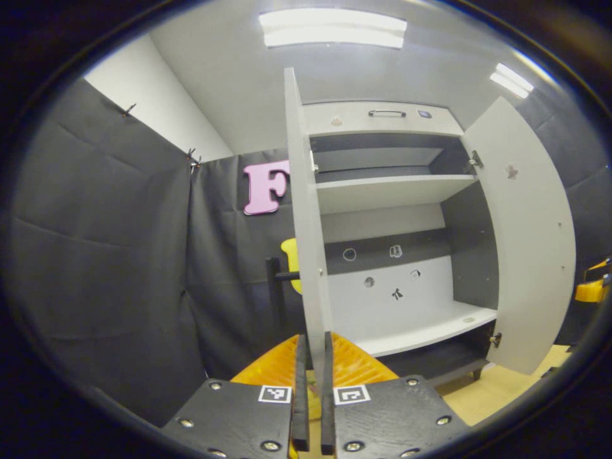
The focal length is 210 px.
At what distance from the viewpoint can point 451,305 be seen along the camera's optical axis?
35.4 cm

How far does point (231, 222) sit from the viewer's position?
56.8 cm

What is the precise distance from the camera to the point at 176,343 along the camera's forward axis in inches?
15.88

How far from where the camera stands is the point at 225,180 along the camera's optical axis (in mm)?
588

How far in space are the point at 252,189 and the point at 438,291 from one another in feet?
1.95

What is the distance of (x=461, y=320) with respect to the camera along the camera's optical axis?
0.26m

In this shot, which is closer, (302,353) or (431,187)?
(302,353)

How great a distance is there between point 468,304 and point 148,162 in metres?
0.91

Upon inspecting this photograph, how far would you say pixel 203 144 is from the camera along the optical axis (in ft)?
3.54

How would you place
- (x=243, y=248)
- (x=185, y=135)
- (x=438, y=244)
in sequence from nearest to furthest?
(x=438, y=244) < (x=243, y=248) < (x=185, y=135)

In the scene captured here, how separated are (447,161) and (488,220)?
0.17m

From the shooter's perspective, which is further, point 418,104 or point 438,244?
point 438,244

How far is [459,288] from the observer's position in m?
0.35

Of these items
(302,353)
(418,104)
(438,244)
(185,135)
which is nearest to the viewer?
(302,353)

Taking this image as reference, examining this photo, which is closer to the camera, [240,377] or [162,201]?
[240,377]

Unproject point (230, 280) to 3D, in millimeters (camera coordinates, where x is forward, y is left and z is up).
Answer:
(541, 218, -166)

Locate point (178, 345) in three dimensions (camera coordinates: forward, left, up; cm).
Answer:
(40.5, 36.6, -37.1)

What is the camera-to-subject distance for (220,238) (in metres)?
0.56

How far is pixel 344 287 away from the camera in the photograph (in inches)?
16.28

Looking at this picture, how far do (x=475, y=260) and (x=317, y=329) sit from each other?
37.3 cm

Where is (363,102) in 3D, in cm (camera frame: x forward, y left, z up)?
(29.8, -10.3, 26.8)

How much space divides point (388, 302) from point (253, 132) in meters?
1.59

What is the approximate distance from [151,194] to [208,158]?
2.590 feet
